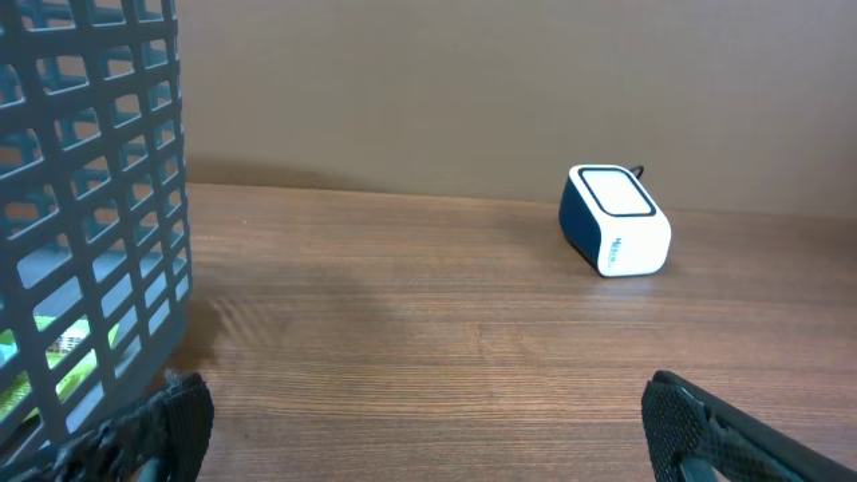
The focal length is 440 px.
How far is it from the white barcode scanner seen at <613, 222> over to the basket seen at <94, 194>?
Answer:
about 43.6 centimetres
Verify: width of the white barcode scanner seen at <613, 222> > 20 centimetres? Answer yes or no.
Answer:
no
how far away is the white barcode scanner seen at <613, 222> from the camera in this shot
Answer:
about 45.8 centimetres
